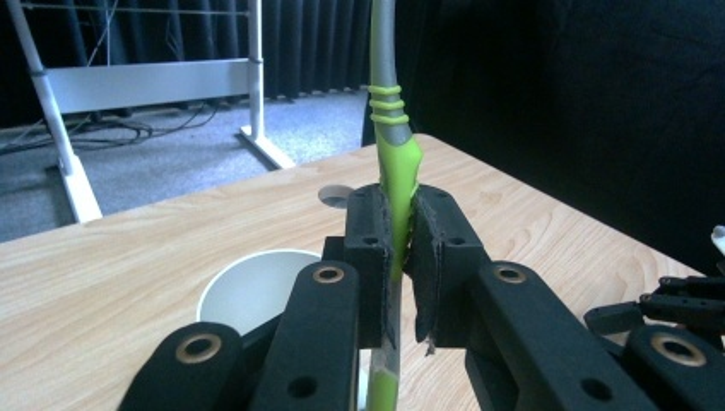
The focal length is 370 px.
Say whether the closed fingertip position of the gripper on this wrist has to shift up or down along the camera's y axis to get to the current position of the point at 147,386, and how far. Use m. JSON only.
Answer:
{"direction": "down", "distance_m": 0.017}

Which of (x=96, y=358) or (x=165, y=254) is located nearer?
(x=96, y=358)

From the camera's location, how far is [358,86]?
2.79 metres

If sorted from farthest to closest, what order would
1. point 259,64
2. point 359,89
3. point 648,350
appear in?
point 359,89 → point 259,64 → point 648,350

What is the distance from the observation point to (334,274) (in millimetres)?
74

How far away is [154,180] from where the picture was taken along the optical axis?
1.48 meters

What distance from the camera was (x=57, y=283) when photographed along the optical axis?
278 millimetres

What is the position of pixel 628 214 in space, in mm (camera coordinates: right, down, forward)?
(822, 27, 1139)

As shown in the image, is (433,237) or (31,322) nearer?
(433,237)

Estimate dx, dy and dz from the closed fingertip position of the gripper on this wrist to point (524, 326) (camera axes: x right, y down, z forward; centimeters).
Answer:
(1.6, 1.2, -5.5)

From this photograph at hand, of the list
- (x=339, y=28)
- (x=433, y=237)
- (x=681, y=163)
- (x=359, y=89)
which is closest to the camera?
(x=433, y=237)

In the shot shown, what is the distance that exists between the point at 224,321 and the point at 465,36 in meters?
1.49

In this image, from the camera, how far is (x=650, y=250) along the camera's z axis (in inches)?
16.93

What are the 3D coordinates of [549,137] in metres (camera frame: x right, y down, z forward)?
(0.642, -0.234, 1.269)

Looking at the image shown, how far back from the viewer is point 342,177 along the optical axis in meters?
0.47

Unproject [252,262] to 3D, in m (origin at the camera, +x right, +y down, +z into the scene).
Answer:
(-0.058, 0.030, 0.194)

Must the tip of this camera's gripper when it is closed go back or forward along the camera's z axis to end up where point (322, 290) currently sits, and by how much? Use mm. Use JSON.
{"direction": "back", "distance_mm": 46}

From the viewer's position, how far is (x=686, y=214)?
1.02 metres

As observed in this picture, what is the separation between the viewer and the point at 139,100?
144.9cm

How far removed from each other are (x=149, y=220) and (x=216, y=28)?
1873 millimetres

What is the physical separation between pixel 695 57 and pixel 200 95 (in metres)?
1.68

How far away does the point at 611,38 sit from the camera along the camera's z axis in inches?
41.94

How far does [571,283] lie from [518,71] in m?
1.13

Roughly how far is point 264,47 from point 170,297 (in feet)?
7.23

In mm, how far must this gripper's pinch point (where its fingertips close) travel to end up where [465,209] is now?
352

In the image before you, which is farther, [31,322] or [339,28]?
[339,28]

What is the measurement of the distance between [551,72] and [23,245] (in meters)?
1.36
